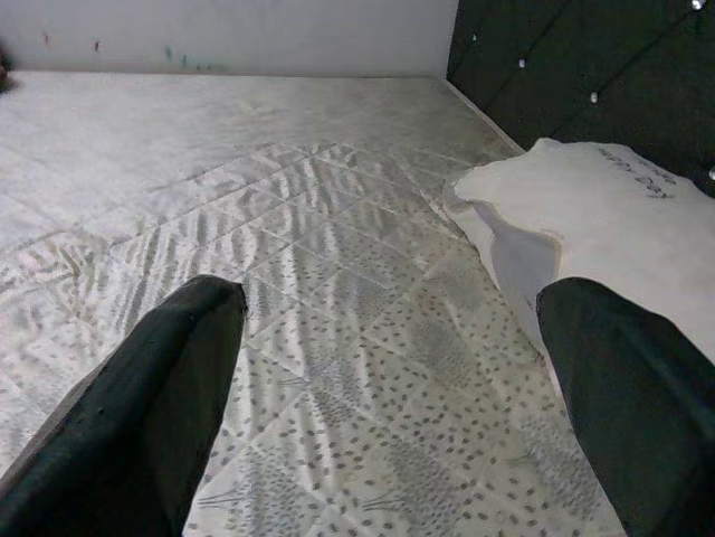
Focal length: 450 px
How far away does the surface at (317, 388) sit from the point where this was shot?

Roughly 0.497 m.

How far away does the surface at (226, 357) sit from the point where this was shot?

Roughly 0.091 m.

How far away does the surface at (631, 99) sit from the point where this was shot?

Roughly 0.739 m.

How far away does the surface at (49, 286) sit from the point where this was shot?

Roughly 0.589 m.

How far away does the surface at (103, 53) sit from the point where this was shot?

Roughly 1.214 m.

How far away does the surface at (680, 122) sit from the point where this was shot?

Roughly 0.662 m.

